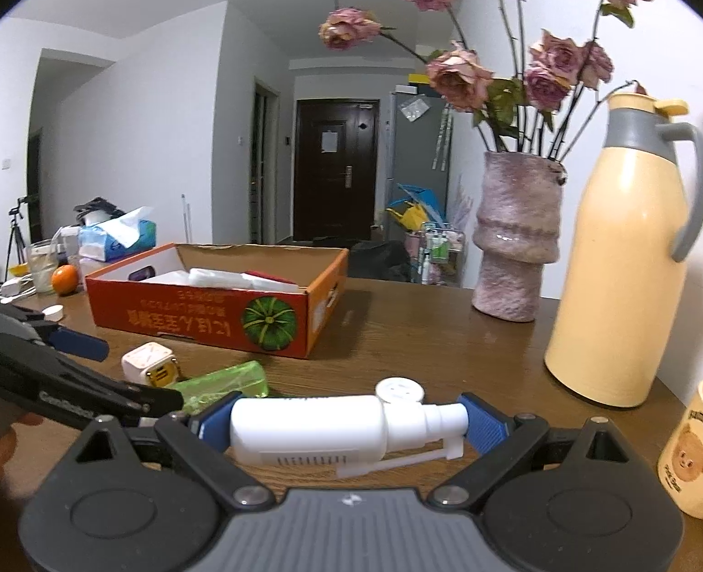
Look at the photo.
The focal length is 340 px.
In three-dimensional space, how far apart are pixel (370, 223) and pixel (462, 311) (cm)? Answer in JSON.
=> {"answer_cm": 434}
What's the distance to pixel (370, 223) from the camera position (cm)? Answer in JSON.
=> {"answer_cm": 473}
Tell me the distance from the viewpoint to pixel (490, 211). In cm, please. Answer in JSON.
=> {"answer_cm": 43}
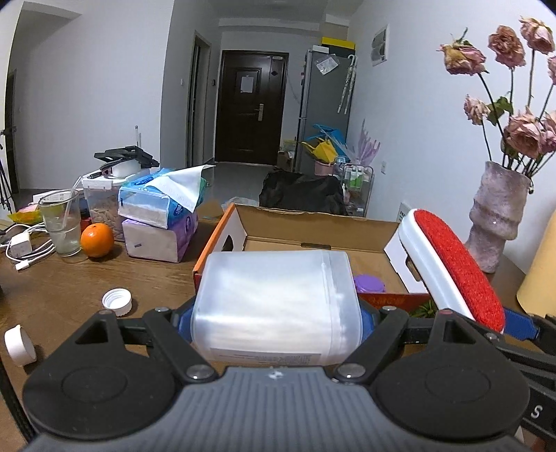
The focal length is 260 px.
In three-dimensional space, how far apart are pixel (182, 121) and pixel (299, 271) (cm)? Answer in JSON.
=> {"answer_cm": 326}
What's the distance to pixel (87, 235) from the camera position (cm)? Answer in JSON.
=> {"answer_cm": 35}
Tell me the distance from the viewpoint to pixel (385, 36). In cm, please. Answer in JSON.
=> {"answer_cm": 148}
